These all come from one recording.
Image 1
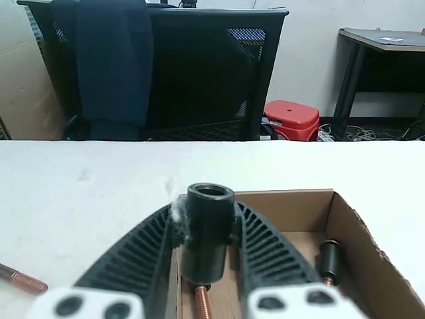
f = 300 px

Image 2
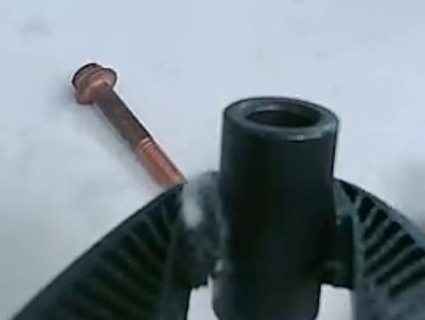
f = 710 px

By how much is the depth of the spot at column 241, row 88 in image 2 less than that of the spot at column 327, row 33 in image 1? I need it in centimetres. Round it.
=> 233 cm
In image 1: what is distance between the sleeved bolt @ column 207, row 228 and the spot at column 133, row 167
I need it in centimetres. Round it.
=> roughly 32 cm
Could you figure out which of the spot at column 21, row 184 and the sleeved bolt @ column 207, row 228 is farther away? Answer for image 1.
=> the spot at column 21, row 184
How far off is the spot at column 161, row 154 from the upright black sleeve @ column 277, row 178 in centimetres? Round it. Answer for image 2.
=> roughly 20 cm
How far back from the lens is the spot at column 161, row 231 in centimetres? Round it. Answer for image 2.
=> roughly 12 cm
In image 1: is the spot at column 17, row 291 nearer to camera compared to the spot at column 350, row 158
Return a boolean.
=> true
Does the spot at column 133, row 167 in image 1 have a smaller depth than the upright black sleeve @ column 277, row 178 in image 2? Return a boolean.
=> false
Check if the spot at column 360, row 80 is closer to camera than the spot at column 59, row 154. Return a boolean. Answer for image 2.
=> false
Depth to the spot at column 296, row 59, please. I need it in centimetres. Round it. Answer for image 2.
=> roughly 38 cm
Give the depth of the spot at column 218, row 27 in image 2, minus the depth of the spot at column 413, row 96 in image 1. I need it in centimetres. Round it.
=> -258 cm
